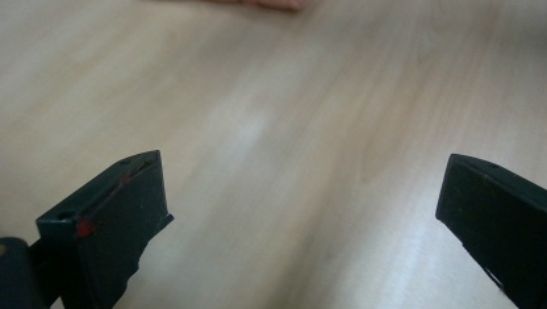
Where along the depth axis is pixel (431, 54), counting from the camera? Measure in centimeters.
25.1 cm
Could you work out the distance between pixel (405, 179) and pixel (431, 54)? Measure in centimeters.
12.8 cm
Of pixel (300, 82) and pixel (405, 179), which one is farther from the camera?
pixel (300, 82)
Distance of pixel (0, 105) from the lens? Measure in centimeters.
24.8 cm
